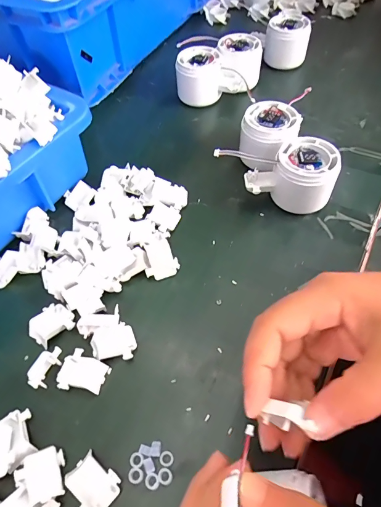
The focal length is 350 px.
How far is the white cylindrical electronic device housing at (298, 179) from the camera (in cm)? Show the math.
Edge pixels: (244, 174), (339, 174)
Physical size ≈ 9.2 cm
Apparent size = 339 - 244 = 95 px
Distance = focal length × physical size / apparent size = 350 × 9.2 / 95 = 33.9 cm
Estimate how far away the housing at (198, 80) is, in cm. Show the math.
Edge pixels: (198, 45), (198, 107)
Physical size ≈ 8.0 cm
Apparent size = 107 - 45 = 62 px
Distance = focal length × physical size / apparent size = 350 × 8.0 / 62 = 45.2 cm
